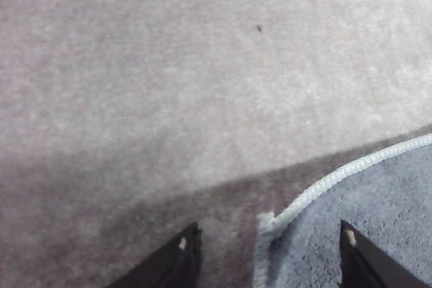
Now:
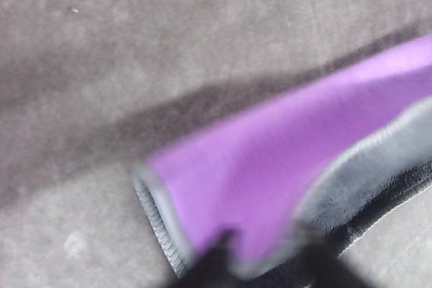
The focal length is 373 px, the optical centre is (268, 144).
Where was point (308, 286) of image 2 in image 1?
on the gripper
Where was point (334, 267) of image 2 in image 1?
on the gripper
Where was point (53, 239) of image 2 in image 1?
out of view
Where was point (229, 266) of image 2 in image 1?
on the gripper
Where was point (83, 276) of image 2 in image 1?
out of view
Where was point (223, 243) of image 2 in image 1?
on the gripper
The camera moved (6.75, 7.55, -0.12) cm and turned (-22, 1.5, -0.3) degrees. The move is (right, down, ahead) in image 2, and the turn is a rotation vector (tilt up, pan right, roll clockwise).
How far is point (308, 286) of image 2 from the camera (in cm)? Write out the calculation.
Match in image 1: it moves with the camera, so can't triangulate
Depth ≈ 10.0 cm
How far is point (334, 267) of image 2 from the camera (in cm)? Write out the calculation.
Match in image 1: it moves with the camera, so can't triangulate
Depth ≈ 9.4 cm
